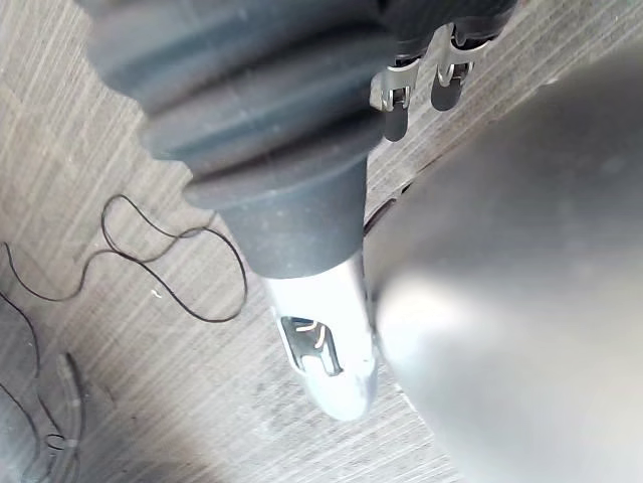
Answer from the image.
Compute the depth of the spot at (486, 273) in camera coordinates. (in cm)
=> The spot at (486, 273) sits about 6.1 centimetres away.
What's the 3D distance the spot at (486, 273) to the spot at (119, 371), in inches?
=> Roughly 40.0 inches.
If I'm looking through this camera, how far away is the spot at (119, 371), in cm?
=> Roughly 83.4 centimetres from the viewpoint.
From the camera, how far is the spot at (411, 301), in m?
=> About 0.075 metres from the camera.
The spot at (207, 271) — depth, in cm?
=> The depth is 66.3 centimetres.
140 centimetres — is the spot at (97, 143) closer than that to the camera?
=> yes
